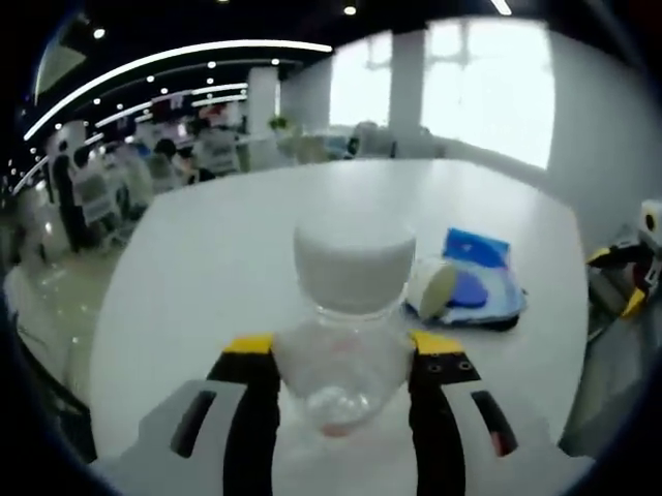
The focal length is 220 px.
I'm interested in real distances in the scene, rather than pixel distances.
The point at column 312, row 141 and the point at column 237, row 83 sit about 377.4 centimetres from each other.
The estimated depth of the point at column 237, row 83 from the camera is 405.0 centimetres.
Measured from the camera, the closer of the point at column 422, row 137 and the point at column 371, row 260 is the point at column 371, row 260.
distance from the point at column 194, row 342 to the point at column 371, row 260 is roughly 25.5 centimetres
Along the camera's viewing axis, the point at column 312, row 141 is 273.5 centimetres out.
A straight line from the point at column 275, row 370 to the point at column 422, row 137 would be 184.7 centimetres long.
